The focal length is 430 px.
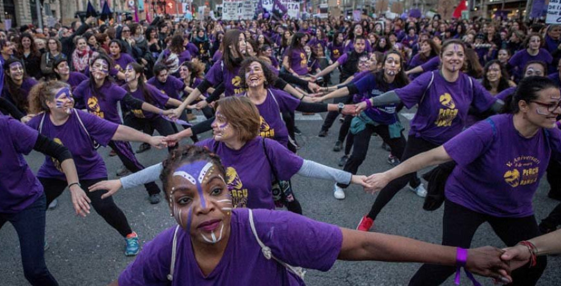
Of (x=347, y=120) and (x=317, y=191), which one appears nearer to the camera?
(x=317, y=191)

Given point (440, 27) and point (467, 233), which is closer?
point (467, 233)

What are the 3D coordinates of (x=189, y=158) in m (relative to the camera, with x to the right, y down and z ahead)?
(-0.39, 0.07, 1.80)

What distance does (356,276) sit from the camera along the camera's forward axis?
3.81 m

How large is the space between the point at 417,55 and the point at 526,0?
121 ft

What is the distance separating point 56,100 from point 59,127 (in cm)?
27

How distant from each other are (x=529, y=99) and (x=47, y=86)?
13.0 feet

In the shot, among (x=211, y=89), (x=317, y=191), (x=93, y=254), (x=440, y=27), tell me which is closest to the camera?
(x=93, y=254)

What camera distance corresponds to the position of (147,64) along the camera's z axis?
1132 centimetres

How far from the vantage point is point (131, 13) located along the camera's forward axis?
31611mm

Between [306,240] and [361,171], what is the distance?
5.18m

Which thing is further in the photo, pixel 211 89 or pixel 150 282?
pixel 211 89

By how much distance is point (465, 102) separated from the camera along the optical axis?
427cm

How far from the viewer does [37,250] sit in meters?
2.98

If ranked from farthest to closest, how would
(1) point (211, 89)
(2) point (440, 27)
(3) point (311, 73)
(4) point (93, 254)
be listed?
(2) point (440, 27) → (3) point (311, 73) → (1) point (211, 89) → (4) point (93, 254)

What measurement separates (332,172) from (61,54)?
7634 mm

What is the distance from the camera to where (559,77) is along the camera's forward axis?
248 inches

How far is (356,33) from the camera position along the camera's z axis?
472 inches

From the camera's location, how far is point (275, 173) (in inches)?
124

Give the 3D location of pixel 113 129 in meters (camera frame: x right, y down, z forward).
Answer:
(-1.50, -0.12, 3.83)

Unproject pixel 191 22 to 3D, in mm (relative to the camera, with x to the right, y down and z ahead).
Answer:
(-5792, -7874, 27661)

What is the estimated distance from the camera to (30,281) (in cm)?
301

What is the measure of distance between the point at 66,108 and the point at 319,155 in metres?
4.57
